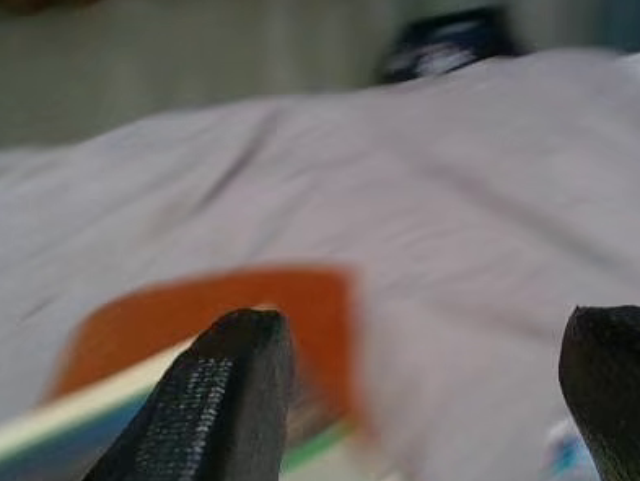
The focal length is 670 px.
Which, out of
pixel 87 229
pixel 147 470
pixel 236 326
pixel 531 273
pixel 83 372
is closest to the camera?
pixel 147 470

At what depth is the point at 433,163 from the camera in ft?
2.744

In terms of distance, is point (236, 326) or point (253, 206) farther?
point (253, 206)

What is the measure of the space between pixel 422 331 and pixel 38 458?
32.5 cm

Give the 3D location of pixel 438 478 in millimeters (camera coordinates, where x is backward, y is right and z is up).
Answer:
(-444, 82, -166)

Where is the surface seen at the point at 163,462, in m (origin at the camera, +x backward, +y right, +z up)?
(-0.063, -0.015, -0.021)

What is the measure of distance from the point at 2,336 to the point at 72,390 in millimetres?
210

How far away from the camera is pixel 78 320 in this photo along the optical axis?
640mm

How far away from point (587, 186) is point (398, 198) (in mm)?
224

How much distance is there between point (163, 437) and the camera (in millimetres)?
66

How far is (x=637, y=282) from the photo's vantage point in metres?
0.575

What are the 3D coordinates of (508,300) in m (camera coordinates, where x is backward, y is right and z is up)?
(-0.585, 0.172, -0.055)

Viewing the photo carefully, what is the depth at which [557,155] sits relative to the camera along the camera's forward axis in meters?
0.812

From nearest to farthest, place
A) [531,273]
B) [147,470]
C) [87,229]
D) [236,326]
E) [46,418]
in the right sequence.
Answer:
[147,470]
[236,326]
[46,418]
[531,273]
[87,229]

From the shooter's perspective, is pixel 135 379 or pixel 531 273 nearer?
pixel 135 379

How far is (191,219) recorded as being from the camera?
2.612 feet

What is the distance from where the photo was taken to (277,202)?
807mm

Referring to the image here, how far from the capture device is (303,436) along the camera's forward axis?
347 mm

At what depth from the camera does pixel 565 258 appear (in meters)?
0.629

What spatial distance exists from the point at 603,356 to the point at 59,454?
1.070 feet

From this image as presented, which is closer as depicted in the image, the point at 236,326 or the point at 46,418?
the point at 236,326

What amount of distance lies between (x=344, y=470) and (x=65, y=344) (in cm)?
36.8

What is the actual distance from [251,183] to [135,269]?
19.4 centimetres
